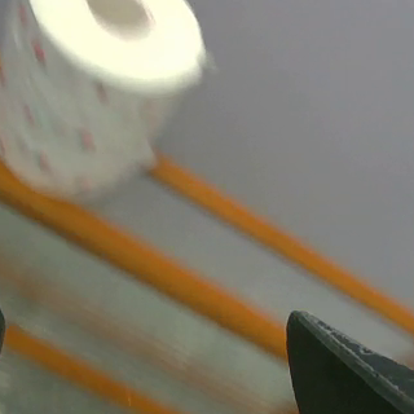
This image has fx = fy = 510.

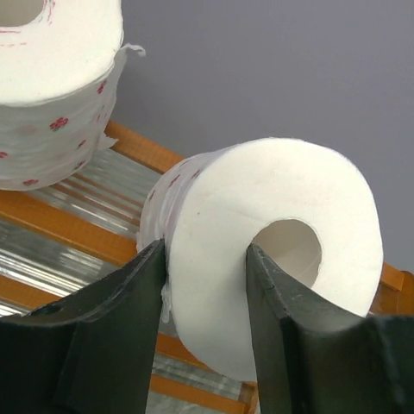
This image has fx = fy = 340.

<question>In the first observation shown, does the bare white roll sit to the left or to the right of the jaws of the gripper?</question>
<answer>Left</answer>
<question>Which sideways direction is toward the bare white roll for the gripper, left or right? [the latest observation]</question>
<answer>Right</answer>
